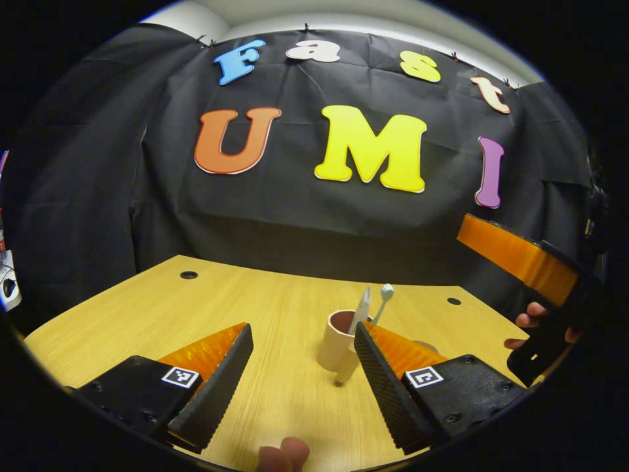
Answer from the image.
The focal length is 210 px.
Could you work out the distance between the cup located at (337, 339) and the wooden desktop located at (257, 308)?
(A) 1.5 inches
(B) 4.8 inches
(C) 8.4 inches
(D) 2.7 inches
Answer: (C) 8.4 inches
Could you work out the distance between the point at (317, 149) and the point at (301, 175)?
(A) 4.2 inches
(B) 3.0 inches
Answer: (A) 4.2 inches
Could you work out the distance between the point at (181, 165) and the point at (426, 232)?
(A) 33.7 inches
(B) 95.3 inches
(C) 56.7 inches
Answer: (A) 33.7 inches
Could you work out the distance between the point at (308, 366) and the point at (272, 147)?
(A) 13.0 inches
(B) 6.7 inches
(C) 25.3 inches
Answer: (C) 25.3 inches
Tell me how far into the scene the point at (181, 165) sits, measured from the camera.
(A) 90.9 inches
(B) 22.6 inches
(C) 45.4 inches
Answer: (B) 22.6 inches
